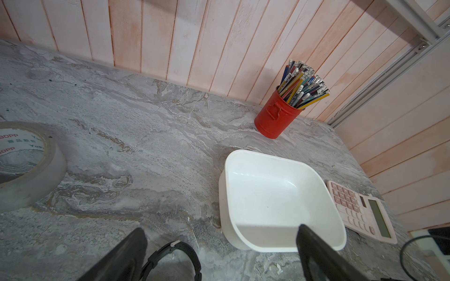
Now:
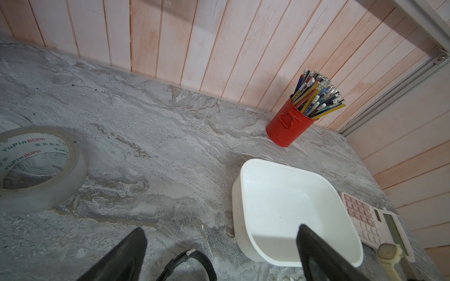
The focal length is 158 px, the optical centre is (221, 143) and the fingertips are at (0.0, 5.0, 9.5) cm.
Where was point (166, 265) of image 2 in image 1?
[149, 257]
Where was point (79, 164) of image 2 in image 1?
[55, 159]
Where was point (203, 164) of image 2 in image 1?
[190, 157]
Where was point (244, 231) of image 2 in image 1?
[228, 222]
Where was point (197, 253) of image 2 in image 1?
[182, 244]
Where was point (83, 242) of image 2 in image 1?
[63, 238]
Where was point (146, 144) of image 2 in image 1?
[130, 139]
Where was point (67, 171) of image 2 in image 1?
[42, 166]
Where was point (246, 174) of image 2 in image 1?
[231, 165]
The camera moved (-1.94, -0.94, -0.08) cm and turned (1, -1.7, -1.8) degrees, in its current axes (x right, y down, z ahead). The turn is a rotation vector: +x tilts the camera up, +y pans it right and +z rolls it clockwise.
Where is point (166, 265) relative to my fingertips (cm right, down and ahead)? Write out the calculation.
Same point in image 1: (149, 257)
Lens distortion: small
Without the rotation = (149, 257) rotated by (-1, 1.7, 1.8) degrees = (150, 257)
Parallax in x = 150 − 166 = -16 px
Pixels from centre = 150 − 221 = -71 px
Depth = (focal length × move right − pixels from centre × move ahead) / parallax = (158 × (-1.94) − (-71) × (-0.08)) / (-16) = (-306.52 − 5.68) / (-16) = -312.2 / (-16) = 19.5 cm
Right of the camera ≈ -6.8 cm
Down from the camera ≈ 14.2 cm
From the fingertips = (right, down, depth) − fingertips = (-6.8, 14.2, 19.5) − (0.0, 5.0, 9.5) = (-6.8, 9.2, 10.0) cm
If I closed now, would that point be between the fingertips? no
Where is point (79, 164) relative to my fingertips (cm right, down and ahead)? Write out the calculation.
Same point in image 1: (55, 159)
Lens distortion: small
Without the rotation = (55, 159) rotated by (-1, 1.7, 1.8) degrees = (64, 156)
Parallax in x = 64 − 79 = -15 px
Pixels from centre = 64 − 221 = -157 px
Depth = (focal length × move right − pixels from centre × move ahead) / parallax = (158 × (-1.94) − (-157) × (-0.08)) / (-15) = (-306.52 − 12.56) / (-15) = -319.08 / (-15) = 21.3 cm
Right of the camera ≈ -19.2 cm
Down from the camera ≈ 2.6 cm
From the fingertips = (right, down, depth) − fingertips = (-19.2, 2.6, 21.3) − (0.0, 5.0, 9.5) = (-19.2, -2.4, 11.8) cm
If I closed now, would that point be between the fingertips? no
